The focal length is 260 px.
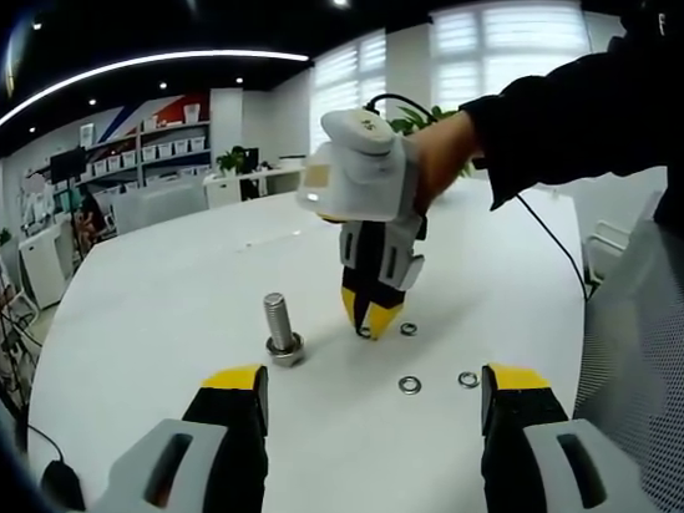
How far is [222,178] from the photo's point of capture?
8.872 ft

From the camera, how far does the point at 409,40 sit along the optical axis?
2368mm

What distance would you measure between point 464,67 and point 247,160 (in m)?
2.918

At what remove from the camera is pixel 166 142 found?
394.9 centimetres

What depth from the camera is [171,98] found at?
374.1cm

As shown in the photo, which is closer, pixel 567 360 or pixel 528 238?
pixel 567 360

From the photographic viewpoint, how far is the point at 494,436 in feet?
0.211

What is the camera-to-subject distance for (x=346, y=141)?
0.138 meters

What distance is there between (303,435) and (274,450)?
0.97 inches

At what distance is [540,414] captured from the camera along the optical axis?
0.187 ft

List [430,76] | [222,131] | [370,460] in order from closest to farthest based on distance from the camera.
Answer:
[370,460] → [430,76] → [222,131]

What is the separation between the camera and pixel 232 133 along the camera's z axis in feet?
16.138

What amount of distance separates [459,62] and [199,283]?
2997mm

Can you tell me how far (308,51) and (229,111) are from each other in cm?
211.9

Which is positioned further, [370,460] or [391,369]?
[391,369]

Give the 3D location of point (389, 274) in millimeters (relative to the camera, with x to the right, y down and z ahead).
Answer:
(40, 15, 218)

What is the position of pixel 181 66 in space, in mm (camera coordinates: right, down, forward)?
(-3105, -3451, 3246)

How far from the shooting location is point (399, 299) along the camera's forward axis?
224 mm

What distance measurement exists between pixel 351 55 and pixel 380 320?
4.307 meters

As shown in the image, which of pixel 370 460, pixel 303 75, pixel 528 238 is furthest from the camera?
pixel 303 75

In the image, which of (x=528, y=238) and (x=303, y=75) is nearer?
(x=528, y=238)

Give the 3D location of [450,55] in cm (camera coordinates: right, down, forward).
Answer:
(110.4, -219.0, 205.7)

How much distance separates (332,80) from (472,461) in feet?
15.363
